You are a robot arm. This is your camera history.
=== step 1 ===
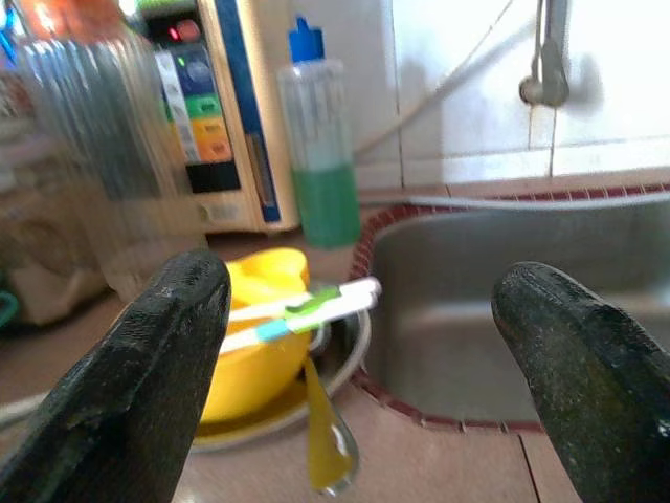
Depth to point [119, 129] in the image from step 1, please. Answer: 318 mm
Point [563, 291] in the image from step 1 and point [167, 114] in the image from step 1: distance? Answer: 396 mm
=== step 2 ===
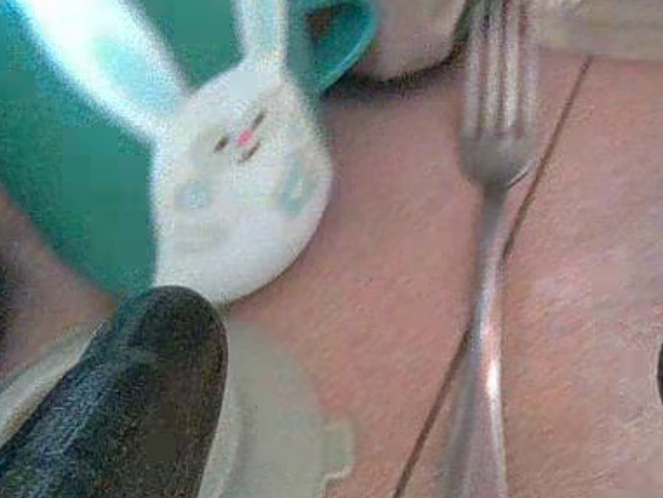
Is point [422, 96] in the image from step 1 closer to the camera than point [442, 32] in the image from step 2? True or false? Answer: False
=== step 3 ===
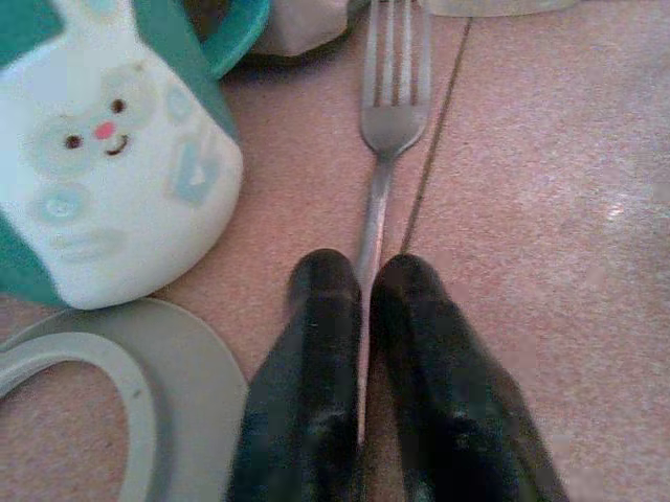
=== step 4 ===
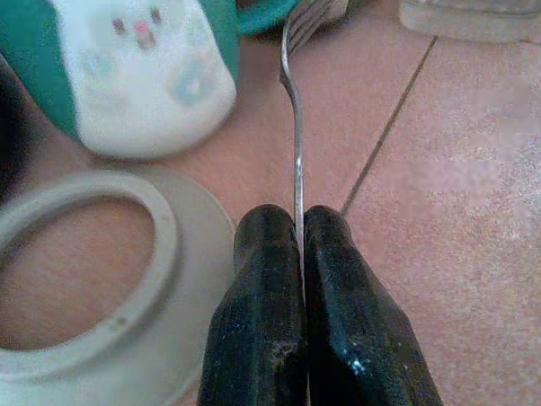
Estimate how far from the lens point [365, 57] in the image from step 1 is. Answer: 517 mm
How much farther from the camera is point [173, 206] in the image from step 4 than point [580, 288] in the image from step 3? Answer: 23 mm
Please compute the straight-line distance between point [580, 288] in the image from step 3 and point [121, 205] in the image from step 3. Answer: 102 mm
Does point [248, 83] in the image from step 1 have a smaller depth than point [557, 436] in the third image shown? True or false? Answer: False
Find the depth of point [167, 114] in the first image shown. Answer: 392 mm
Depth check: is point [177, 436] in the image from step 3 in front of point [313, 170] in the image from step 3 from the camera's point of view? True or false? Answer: True
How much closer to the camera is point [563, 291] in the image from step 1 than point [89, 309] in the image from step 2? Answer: 114 mm
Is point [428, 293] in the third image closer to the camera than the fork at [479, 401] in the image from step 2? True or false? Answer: True
